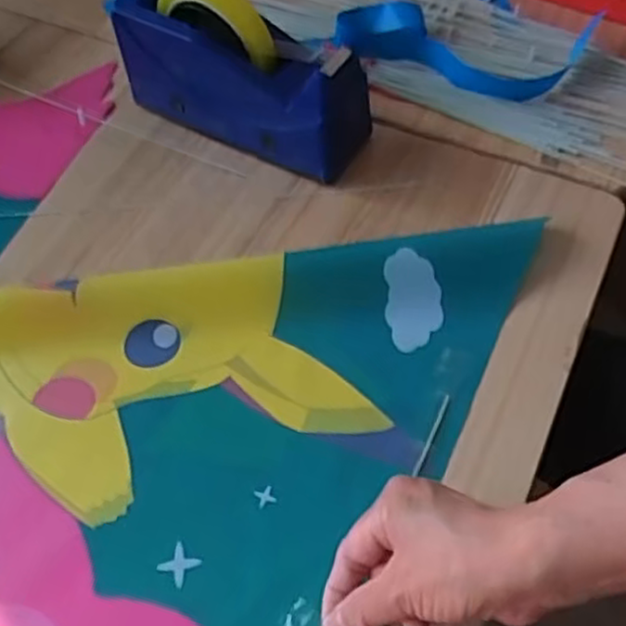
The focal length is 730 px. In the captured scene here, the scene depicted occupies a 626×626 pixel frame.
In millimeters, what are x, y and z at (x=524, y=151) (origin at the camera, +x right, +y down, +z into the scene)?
(169, -129, 569)

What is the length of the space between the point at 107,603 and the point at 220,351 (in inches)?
6.40

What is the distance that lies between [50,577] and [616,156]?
48.9 centimetres

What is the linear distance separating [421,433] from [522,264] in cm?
14.1

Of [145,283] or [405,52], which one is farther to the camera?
[405,52]

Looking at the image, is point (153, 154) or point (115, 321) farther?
point (153, 154)

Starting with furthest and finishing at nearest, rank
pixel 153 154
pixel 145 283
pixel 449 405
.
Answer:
pixel 153 154 > pixel 145 283 > pixel 449 405

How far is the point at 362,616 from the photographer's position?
36.1 centimetres

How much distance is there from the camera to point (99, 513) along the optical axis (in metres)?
0.441

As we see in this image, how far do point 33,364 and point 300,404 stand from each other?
0.183 metres

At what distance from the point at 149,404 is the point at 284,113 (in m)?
0.229

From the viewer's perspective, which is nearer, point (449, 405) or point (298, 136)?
point (449, 405)

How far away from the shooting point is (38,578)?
42.2 cm

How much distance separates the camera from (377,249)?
50.1 centimetres

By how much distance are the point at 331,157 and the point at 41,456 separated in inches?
11.34

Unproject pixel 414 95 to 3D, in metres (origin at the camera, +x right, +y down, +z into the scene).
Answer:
(0.087, -0.188, 0.613)

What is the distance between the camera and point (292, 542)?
0.422 meters

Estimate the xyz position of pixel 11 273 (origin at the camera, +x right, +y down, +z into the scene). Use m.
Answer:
(-0.234, -0.032, 0.573)

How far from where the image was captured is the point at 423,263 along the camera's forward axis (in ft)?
1.623

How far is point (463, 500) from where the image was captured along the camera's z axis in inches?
14.05

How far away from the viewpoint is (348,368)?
480 millimetres

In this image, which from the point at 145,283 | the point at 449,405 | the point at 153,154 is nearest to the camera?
the point at 449,405

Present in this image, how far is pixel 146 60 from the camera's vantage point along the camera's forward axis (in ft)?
1.899
